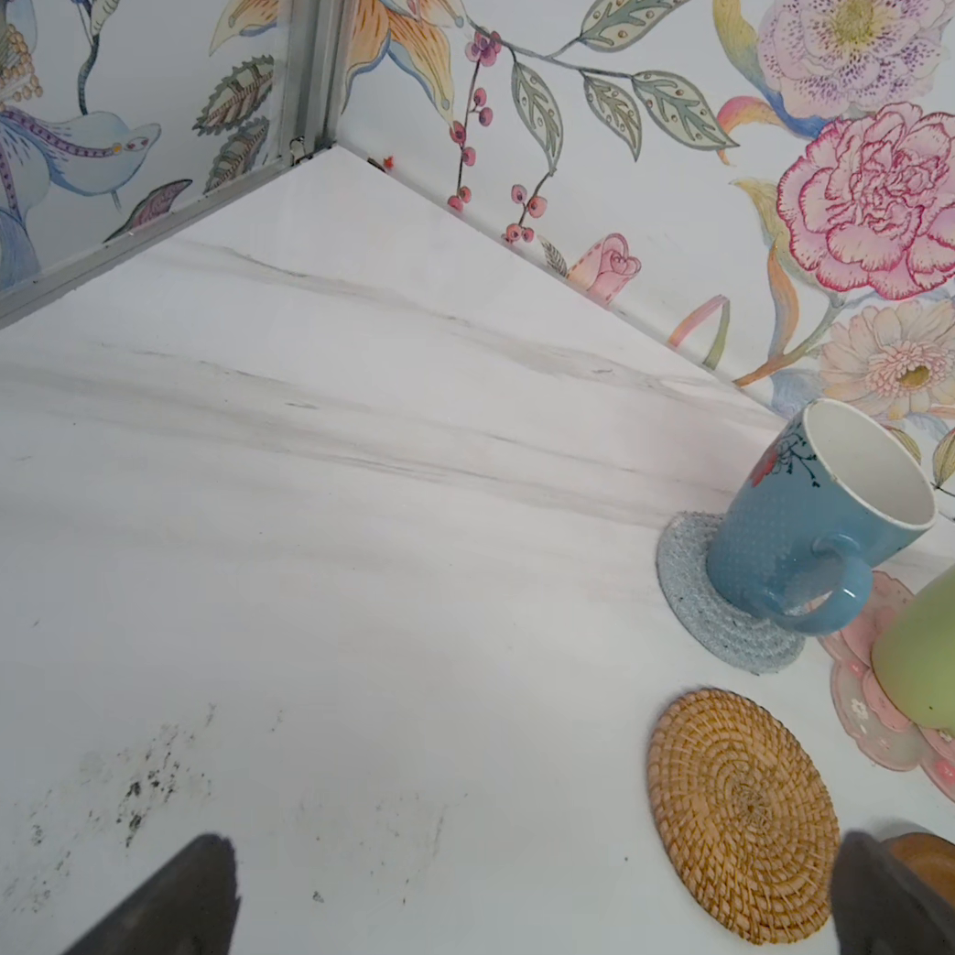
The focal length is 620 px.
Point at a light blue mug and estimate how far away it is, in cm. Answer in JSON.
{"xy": [832, 504], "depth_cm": 29.1}
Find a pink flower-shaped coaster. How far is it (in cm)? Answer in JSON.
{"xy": [900, 744], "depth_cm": 36.5}
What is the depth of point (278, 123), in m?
0.520
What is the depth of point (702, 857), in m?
0.268
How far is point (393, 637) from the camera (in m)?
0.276
